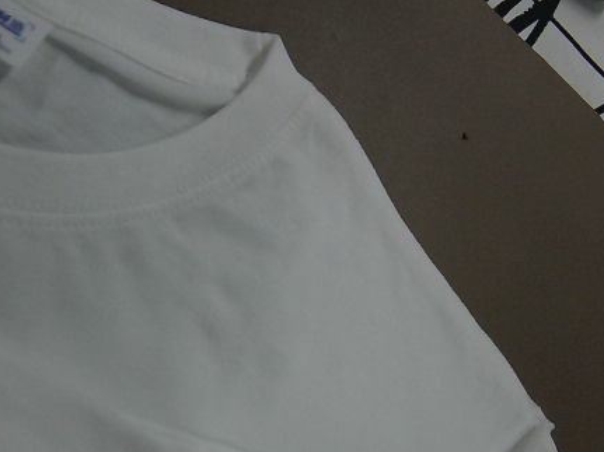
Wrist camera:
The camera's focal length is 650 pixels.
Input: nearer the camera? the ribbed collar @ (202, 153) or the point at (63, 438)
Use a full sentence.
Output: Between the ribbed collar @ (202, 153) and the point at (63, 438), the one that comes first in depth is the point at (63, 438).
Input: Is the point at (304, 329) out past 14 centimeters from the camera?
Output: yes
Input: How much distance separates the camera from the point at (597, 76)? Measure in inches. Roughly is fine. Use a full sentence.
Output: From where the picture was taken, the point at (597, 76) is about 22 inches away.
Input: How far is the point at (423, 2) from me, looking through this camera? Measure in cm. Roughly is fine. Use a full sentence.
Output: The camera sees the point at (423, 2) at a depth of 32 centimeters.
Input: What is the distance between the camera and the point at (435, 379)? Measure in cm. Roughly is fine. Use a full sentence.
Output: The point at (435, 379) is at a depth of 27 centimeters.
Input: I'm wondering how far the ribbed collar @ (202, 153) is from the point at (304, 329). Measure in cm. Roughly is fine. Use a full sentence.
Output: Between the point at (304, 329) and the ribbed collar @ (202, 153), the distance is 8 centimeters.
